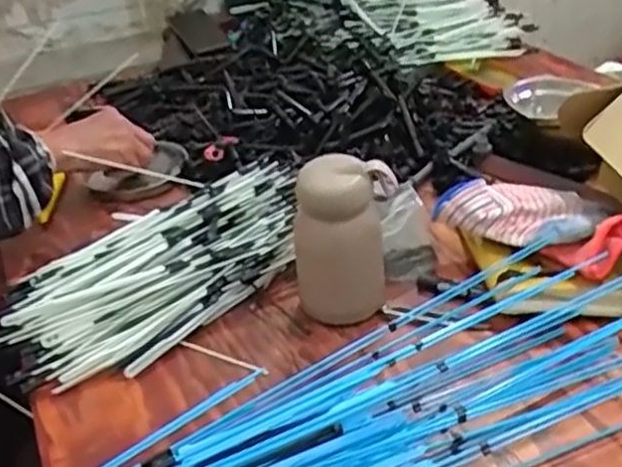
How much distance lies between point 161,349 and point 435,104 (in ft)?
1.702

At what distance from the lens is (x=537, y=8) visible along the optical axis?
188.9cm

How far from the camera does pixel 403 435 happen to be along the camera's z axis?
0.484 metres

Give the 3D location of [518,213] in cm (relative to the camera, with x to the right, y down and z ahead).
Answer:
(19.5, -1.9, 67.3)

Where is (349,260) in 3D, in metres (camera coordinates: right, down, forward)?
(0.034, 0.024, 0.637)

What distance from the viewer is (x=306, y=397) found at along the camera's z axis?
19.43 inches

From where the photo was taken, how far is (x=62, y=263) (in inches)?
28.10

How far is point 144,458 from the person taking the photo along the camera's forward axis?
471 mm

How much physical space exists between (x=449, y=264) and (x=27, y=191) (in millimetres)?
443

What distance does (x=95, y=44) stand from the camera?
4.659 ft

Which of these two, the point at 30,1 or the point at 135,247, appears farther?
the point at 30,1

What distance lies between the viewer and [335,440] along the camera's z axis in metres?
0.473

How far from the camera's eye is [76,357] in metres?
0.635

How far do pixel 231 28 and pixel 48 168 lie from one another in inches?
29.90

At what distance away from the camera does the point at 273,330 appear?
0.666 meters

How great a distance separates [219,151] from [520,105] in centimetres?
38.7

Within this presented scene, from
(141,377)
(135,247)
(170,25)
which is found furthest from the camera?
(170,25)

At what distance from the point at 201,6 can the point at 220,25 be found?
0.099 meters

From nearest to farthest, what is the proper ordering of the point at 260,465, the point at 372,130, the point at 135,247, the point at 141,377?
1. the point at 260,465
2. the point at 141,377
3. the point at 135,247
4. the point at 372,130

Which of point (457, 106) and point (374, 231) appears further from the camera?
point (457, 106)

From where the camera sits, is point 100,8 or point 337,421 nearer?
point 337,421

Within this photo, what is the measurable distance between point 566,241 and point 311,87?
44.9 cm

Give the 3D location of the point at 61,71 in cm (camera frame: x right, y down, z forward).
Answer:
(-49.0, -31.8, 144.8)
